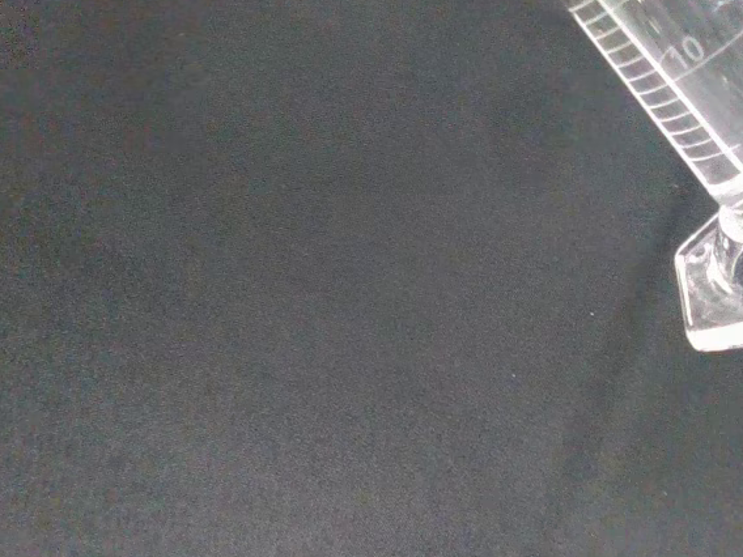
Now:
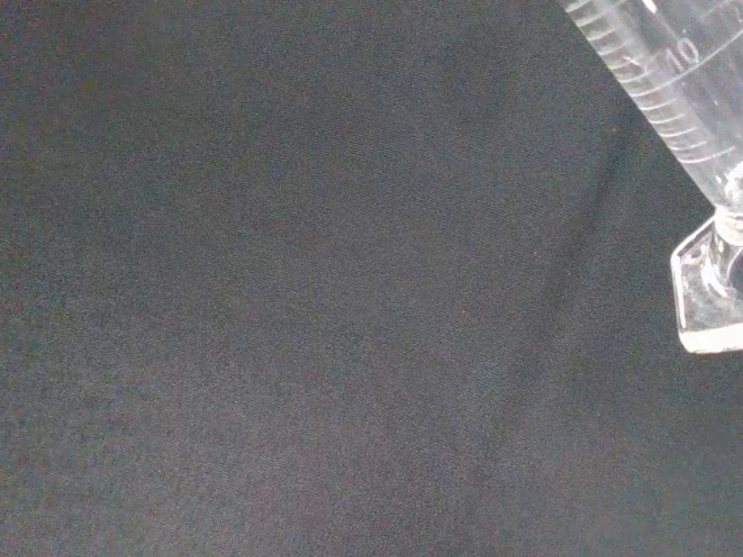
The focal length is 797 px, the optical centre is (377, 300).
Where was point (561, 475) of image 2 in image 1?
out of view
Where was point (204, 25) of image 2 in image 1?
[247, 77]
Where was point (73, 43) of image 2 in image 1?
[115, 95]
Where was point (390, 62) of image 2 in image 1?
[436, 114]
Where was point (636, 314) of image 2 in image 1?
[704, 383]
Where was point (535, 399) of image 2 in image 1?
[593, 474]
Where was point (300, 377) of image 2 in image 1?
[336, 441]
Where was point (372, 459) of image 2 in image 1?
[413, 534]
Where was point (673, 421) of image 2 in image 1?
out of view
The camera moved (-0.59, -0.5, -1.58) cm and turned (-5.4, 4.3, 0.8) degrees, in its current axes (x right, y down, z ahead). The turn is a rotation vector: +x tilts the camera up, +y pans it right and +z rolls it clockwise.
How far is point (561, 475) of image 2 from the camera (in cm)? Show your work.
In image 1: out of view, so can't triangulate
Depth ≈ 33.4 cm
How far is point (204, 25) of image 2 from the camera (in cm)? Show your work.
In image 1: (247, 77)
Lens distortion: small
Without the rotation = (247, 77) rotated by (5.4, -4.3, -0.8) degrees = (176, -8)
Disparity in y = -8 - 25 = -33 px
Pixels from centre = -8 - 300 = -308 px
Depth = (focal length × move down - pixels from centre × move ahead) / disparity = (797 × (-0.5) - (-308) × (-1.58)) / (-33) = (-398.5 - 486.64) / (-33) = -885.14 / (-33) = 26.8 cm
